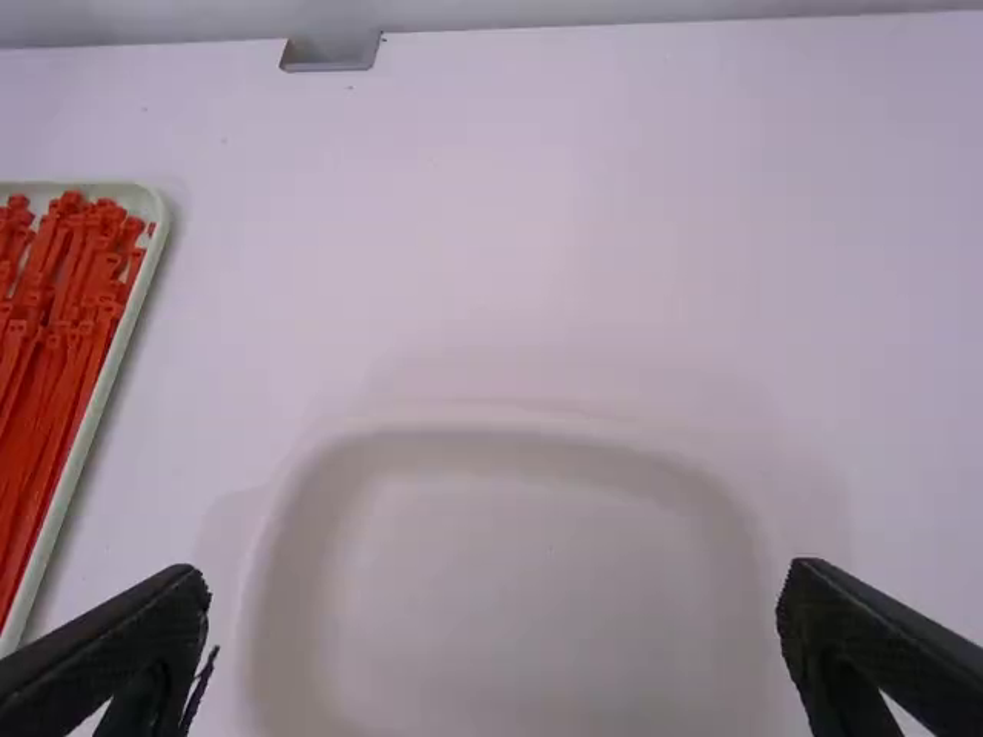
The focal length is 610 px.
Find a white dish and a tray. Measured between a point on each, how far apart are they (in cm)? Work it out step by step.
White dish: pixel (507, 446), depth ≈ 24.2 cm
Tray: pixel (115, 353), depth ≈ 30.4 cm
Gap across the image ≈ 20.2 cm
Depth gap = 30.4 - 24.2 = 6.2 cm
Straight-line distance = sqrt(gap across the image^2 + depth gap^2) = sqrt(20.2^2 + 6.2^2) = 21.1 cm
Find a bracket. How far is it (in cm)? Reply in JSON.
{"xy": [330, 52], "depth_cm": 39.3}
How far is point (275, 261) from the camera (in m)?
0.33
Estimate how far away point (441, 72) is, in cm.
36.1
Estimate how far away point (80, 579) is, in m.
0.28
